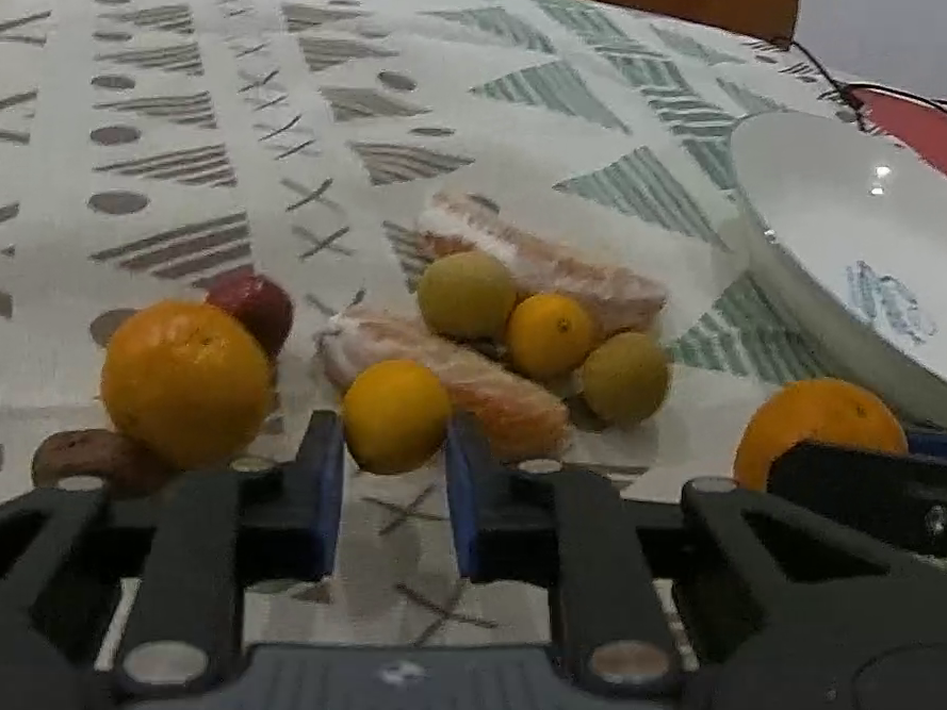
> will need to grip the larger orange at pixel (184, 380), how wide is it
In centimeters, please. No need to be exact. Just the number.
4
> Camera-to-small orange fruit at pixel (812, 409) range? In centimeters, please. No need to be exact. Just the number.
16
> how far away is the larger orange at pixel (184, 380) from the camera in this shot
In centimeters, please. No need to be exact. Just the number.
17
> Estimate how far from the lens the green fruit at pixel (469, 294) is. In centimeters, please. No need to be exact. Just the number.
23
> The red fruit at pixel (244, 294) is how far from the camera? In centimeters, please. No need to be exact. Just the number.
20
